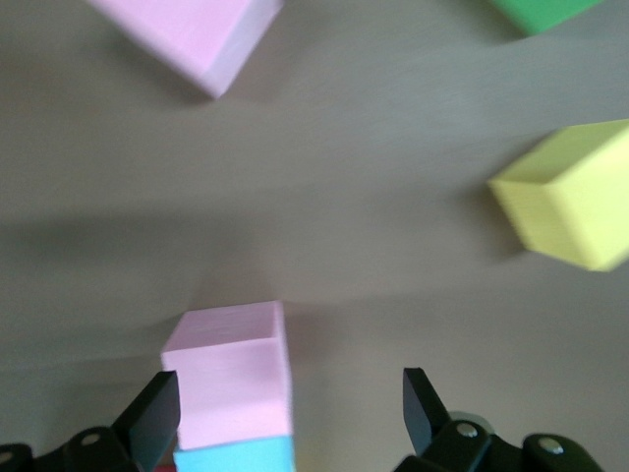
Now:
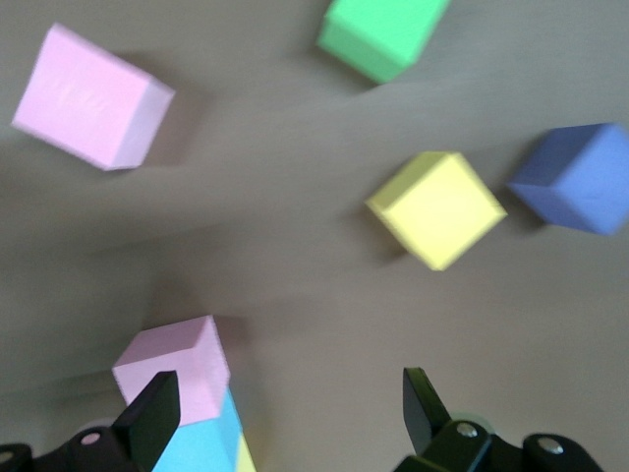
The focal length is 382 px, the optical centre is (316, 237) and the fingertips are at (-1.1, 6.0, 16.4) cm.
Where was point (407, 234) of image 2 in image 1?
[574, 218]
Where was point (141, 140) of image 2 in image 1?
[238, 54]
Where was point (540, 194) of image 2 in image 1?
out of view
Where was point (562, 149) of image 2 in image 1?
out of view
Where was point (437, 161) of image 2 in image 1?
[620, 130]
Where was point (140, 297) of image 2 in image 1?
[195, 267]
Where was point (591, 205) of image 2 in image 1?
out of view
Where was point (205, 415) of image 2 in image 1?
[274, 431]
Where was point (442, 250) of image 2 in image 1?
[612, 244]
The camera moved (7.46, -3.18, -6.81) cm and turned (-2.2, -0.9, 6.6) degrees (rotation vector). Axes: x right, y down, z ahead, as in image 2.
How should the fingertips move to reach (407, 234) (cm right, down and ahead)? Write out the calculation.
Same point in image 1: (574, 218)
Lens distortion: small
With the camera's turn undone = (574, 218) rotated by (2.2, 0.9, -6.6) degrees = (579, 173)
Parallax in x = 579 - 407 = 172 px
Pixels from centre = 579 - 316 = 263 px
Depth = (focal length × move right - pixels from centre × move ahead) / parallax = (382 × 7.46 - 263 × (-6.81)) / 172 = (2849.72 - (-1791.03)) / 172 = 4640.75 / 172 = 27.0 cm
Right of the camera = (x - centre x) × depth / focal length = (407 - 316) × 27.0 / 382 = 6.4 cm
Down from the camera = (y - centre y) × depth / focal length = (234 - 237) × 27.0 / 382 = -0.2 cm
Offset = (right, down, depth) - fingertips = (6.4, -0.2, 27.0) - (-1.1, 6.0, 16.4) = (7.5, -6.2, 10.6) cm
Would closing now pinch that exact spot? no
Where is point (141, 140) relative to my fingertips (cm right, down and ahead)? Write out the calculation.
Same point in image 1: (238, 54)
Lens distortion: small
With the camera's turn undone = (238, 54) rotated by (2.2, 0.9, -6.6) degrees = (221, 46)
Parallax in y = 46 - 140 = -94 px
Pixels from centre = 46 - 237 = -191 px
Depth = (focal length × move down - pixels from centre × move ahead) / parallax = (382 × (-3.18) - (-191) × (-6.81)) / (-94) = (-1214.76 - 1300.71) / (-94) = -2515.47 / (-94) = 26.8 cm
Right of the camera ≈ -12.4 cm
Down from the camera ≈ -6.9 cm
Offset = (right, down, depth) - fingertips = (-12.4, -6.9, 26.8) - (-1.1, 6.0, 16.4) = (-11.3, -12.9, 10.4) cm
Would closing now pinch that exact spot? no
